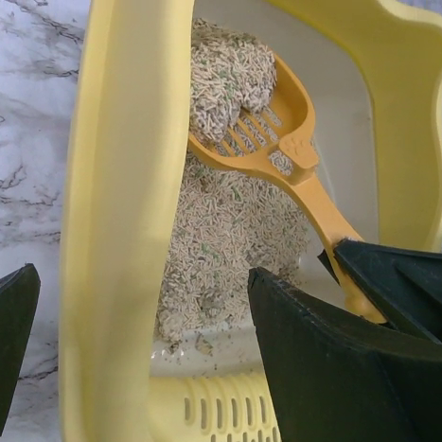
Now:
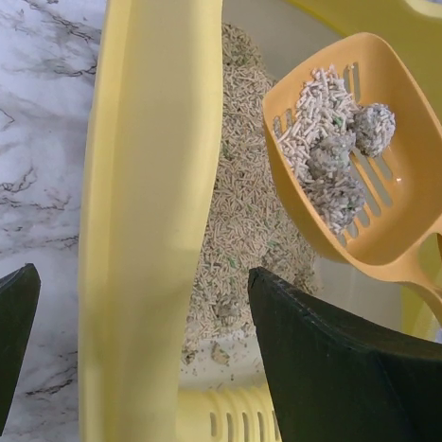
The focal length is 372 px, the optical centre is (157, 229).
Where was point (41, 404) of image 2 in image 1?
[29, 389]
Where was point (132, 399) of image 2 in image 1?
[107, 383]
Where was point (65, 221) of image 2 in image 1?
[54, 216]
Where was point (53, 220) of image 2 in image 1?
[42, 215]
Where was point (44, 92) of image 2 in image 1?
[34, 92]
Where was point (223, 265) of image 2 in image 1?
[207, 259]
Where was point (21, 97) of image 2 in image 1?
[11, 97]
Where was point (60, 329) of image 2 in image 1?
[48, 319]
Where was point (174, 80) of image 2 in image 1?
[146, 86]
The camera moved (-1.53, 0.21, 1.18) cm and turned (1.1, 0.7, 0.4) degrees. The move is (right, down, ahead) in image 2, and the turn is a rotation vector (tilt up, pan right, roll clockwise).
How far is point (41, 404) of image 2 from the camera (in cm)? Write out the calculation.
Match in image 1: (29, 389)
Lens distortion: small
Without the rotation = (29, 389) rotated by (-1.1, -0.7, -0.4) degrees = (24, 399)
Parallax in x = 24 - 41 = -17 px
Pixels from centre = 24 - 157 = -133 px
Depth = (focal length × move right - pixels from centre × move ahead) / parallax = (372 × (-1.53) - (-133) × 1.18) / (-17) = (-569.16 - (-156.94)) / (-17) = -412.22 / (-17) = 24.2 cm
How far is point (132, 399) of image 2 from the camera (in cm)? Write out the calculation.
Match in image 1: (107, 383)
Lens distortion: small
Without the rotation = (107, 383) rotated by (-1.1, -0.7, -0.4) degrees = (103, 392)
Parallax in x = 103 - 132 = -29 px
Pixels from centre = 103 - 157 = -54 px
Depth = (focal length × move right - pixels from centre × move ahead) / parallax = (372 × (-1.53) - (-54) × 1.18) / (-29) = (-569.16 - (-63.72)) / (-29) = -505.44 / (-29) = 17.4 cm
